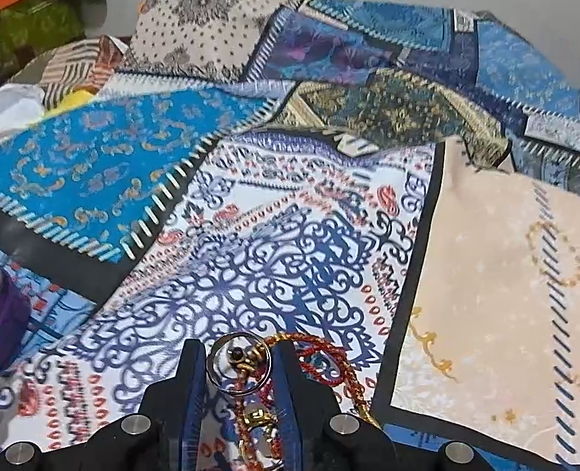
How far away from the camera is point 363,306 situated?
0.538 feet

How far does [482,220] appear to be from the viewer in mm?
221

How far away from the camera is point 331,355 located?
0.147m

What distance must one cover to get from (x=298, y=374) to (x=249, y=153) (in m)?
0.203

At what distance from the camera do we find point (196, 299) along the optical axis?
15.3 cm

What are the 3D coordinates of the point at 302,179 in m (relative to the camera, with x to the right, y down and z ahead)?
(0.009, -0.038, 0.253)

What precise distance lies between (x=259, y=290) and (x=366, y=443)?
0.093 metres

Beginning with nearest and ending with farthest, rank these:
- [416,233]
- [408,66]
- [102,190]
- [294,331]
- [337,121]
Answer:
[294,331] < [416,233] < [102,190] < [337,121] < [408,66]

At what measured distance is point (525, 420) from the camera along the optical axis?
13.2 centimetres

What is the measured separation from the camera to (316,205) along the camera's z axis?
19.4cm

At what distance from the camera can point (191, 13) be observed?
50.8 centimetres

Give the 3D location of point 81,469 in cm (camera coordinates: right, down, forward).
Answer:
(-3.8, 4.5, 5.4)

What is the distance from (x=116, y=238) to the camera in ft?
0.768

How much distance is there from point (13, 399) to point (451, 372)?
19.2 centimetres

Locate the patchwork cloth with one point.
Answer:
(509, 296)

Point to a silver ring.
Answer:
[238,363]

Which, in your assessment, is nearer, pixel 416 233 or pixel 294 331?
pixel 294 331

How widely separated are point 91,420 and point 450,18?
788mm
